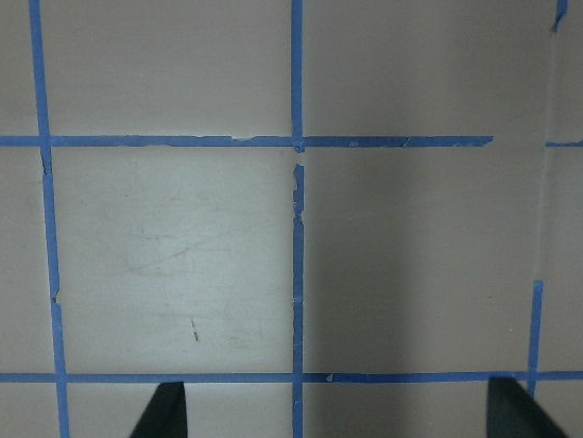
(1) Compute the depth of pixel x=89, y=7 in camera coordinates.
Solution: 17.7 inches.
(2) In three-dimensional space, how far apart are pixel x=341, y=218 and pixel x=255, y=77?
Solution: 6.2 inches.
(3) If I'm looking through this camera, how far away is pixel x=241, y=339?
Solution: 19.8 inches.
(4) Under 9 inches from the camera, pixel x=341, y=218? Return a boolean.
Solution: False
